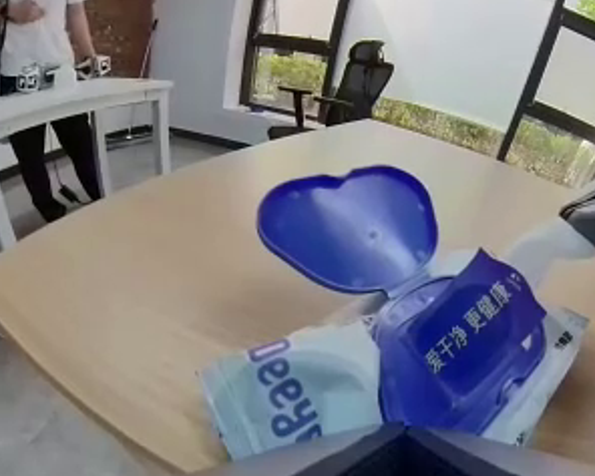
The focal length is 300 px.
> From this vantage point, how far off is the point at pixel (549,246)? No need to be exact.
Estimated at 13 centimeters.
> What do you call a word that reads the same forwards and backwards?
It is called a palindrome.
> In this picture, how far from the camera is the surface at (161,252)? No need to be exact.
Around 23 centimeters.
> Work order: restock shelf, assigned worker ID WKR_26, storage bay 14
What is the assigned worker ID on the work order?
The assigned worker ID is WKR_26.
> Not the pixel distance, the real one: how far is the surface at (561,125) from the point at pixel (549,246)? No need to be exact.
That's roughly 285 centimeters.
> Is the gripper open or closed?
I can't tell, because its jaws aren't clearly visible in the photo.
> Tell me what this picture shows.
A light blue packet with an open dark blue lid sits on a wooden table in a room with an office chair, windows and a person standing by a white table.
